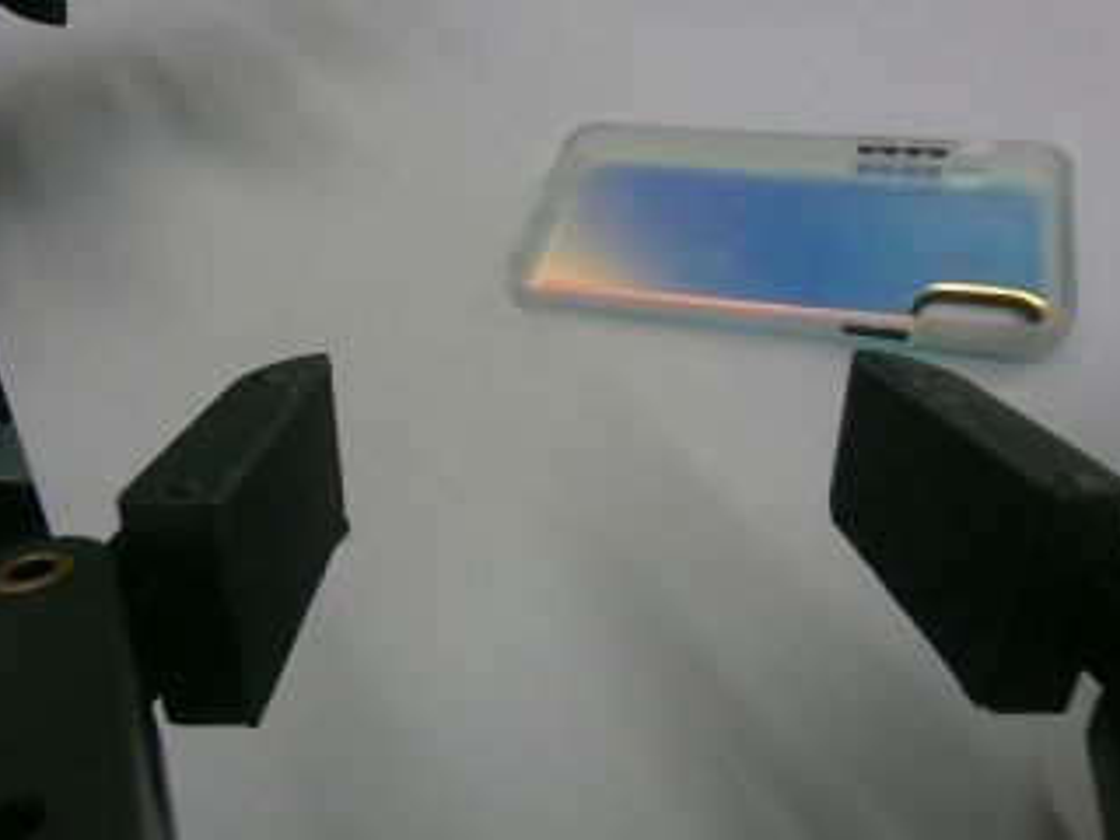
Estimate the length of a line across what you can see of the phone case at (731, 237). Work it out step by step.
True size ~ 15.3 cm
Edge pixels: (525, 228), (1074, 253)
Size in the image = sqrt((1074 - 525)**2 + (253 - 228)**2) = 550 px
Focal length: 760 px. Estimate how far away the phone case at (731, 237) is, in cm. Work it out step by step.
Depth = focal length * true size / size in the image = 760 * 15.3 / 550 = 21.1 cm
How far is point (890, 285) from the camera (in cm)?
20.3
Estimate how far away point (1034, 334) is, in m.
0.185
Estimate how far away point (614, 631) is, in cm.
16.6
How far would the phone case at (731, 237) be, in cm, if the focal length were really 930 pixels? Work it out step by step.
Depth = focal length * true size / size in the image = 930 * 15.3 / 550 = 25.9 cm
